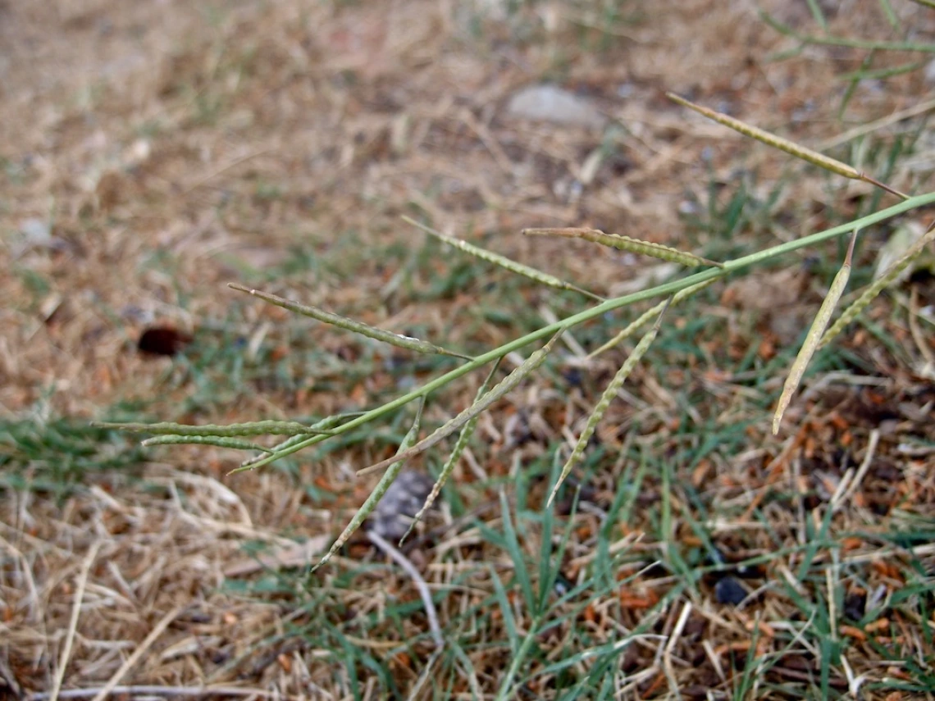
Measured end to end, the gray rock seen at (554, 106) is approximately 4.5 cm.
